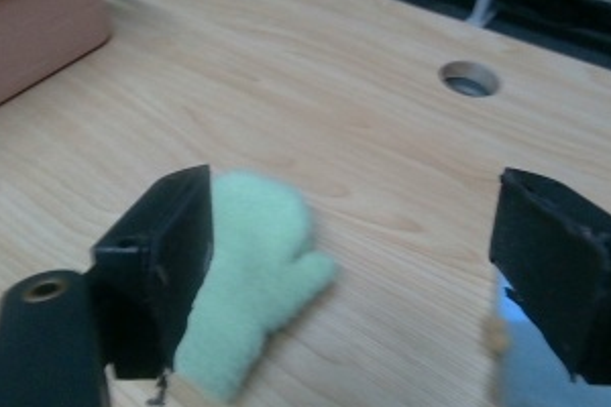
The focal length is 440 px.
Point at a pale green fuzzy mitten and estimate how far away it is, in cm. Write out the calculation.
Position in the image: (269, 273)
Endpoints: (238, 392), (284, 183)
Size in pixels = sqrt((284 - 238)^2 + (392 - 183)^2) = 214 px
True size: about 10.8 cm
Depth = focal length * true size / size in pixels = 440 * 10.8 / 214 = 22.2 cm
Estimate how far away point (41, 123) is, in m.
0.311
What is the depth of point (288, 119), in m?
0.325
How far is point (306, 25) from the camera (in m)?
0.412
